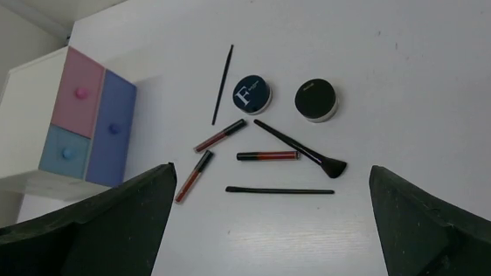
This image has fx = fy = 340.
the pink drawer @ column 75, row 111_width	7cm.
the thin black pencil @ column 228, row 58 camera range	65cm.
